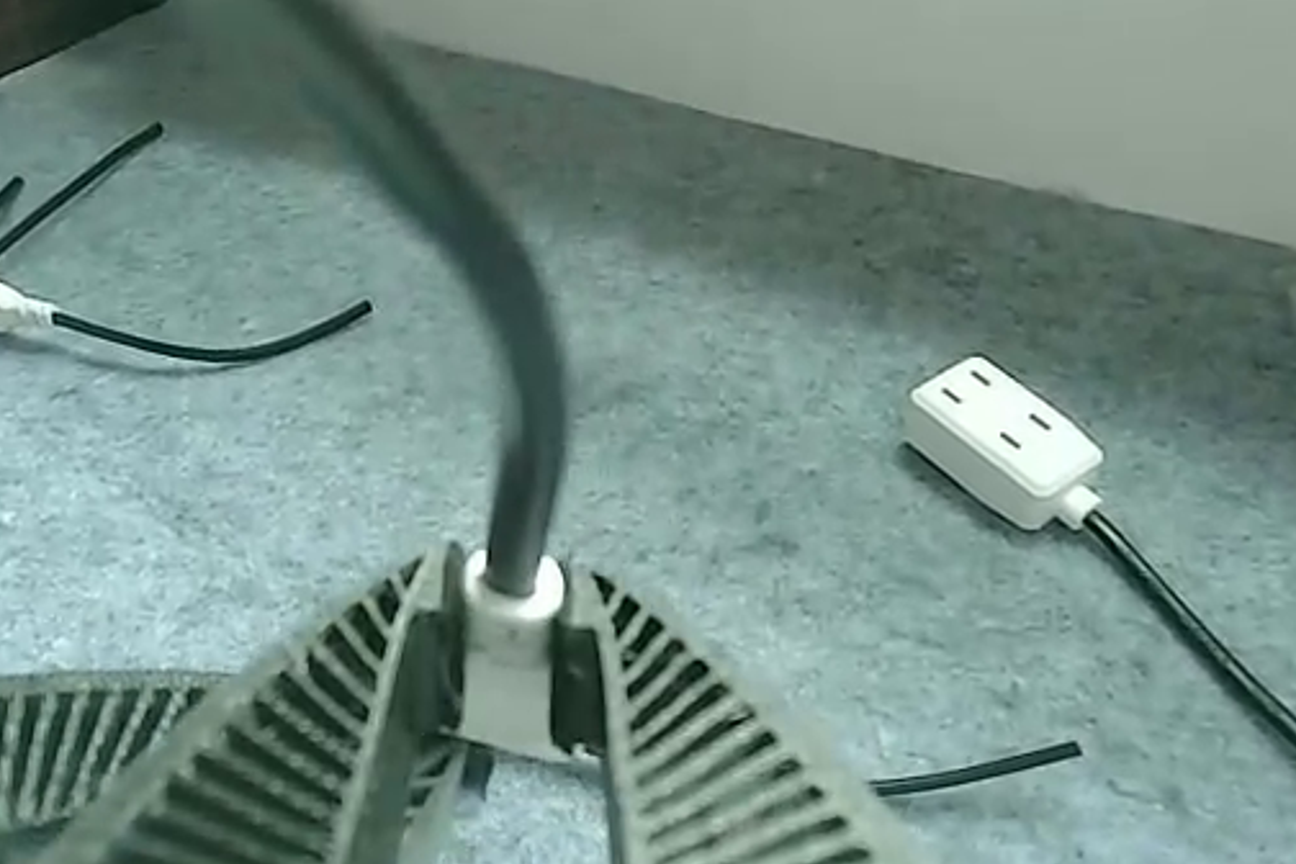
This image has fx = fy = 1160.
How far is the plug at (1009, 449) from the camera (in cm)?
30.9
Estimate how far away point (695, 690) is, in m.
0.100
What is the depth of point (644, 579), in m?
0.320
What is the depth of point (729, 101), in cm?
51.0
